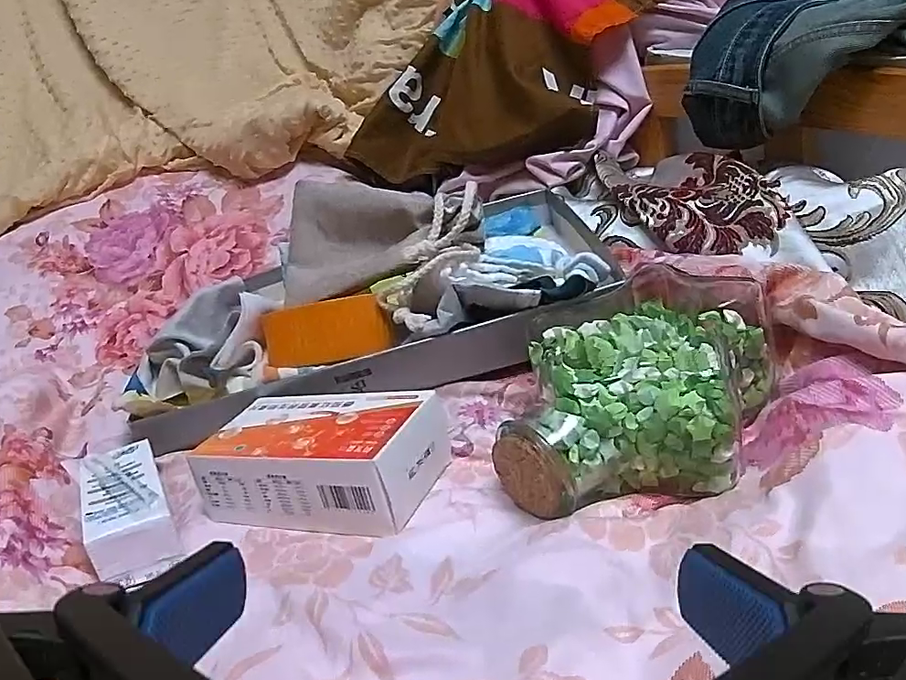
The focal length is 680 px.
* **physical length of the orange-and-white box (cm):** 14.8
* **beige drawstring pouch in frame:** Yes
* **white carton pixel:** [125, 491]
